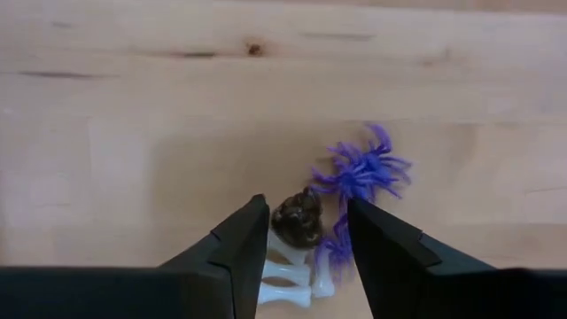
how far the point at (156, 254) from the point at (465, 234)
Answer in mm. The distance is about 135 mm.
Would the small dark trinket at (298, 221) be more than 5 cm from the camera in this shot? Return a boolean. True
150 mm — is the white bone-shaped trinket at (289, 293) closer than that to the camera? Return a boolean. True
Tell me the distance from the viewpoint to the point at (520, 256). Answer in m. The point at (520, 256) sits about 0.132 m away.
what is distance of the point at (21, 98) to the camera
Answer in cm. Depth: 10.5 cm.
